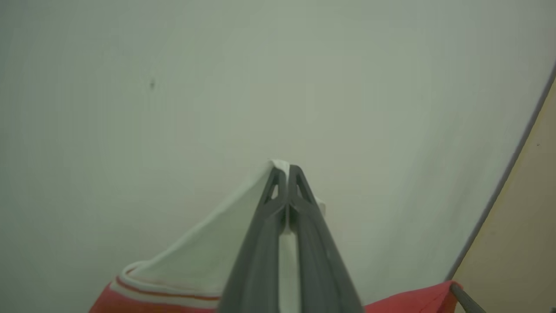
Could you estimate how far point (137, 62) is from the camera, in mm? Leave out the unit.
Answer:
205
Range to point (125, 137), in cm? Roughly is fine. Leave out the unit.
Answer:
21
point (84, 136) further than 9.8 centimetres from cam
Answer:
yes
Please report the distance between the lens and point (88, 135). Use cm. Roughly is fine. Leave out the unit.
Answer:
20
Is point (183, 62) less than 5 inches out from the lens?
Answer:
no
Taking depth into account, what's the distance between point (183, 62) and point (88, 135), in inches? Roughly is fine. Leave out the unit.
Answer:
5
